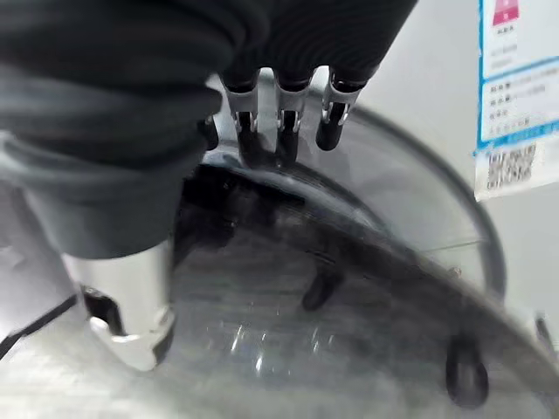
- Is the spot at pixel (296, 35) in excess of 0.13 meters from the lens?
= No
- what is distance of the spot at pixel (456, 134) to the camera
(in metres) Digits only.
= 0.145
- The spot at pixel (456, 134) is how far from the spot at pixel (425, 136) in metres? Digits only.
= 0.015
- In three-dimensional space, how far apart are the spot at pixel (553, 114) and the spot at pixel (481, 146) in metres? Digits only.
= 0.032
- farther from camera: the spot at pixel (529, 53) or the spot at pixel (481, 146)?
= spot at pixel (481, 146)
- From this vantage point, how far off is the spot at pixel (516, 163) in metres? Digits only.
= 0.148
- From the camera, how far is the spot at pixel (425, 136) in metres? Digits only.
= 0.148
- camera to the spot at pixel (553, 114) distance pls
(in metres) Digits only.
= 0.131
